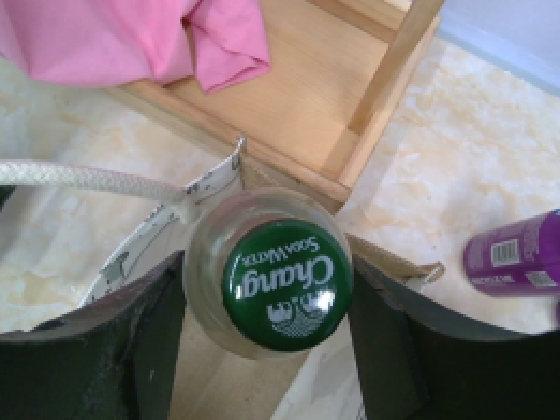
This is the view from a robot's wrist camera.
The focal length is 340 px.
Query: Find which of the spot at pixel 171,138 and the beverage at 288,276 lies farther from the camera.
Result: the spot at pixel 171,138
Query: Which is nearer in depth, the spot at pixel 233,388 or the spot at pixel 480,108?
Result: the spot at pixel 233,388
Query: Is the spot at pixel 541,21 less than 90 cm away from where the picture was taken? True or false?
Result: true
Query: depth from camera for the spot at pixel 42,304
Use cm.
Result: 30.0 cm
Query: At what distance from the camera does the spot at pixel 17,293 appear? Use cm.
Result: 30.1 cm
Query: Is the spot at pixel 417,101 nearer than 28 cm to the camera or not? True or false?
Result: false
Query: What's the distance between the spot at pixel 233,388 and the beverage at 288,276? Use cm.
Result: 24.5 cm
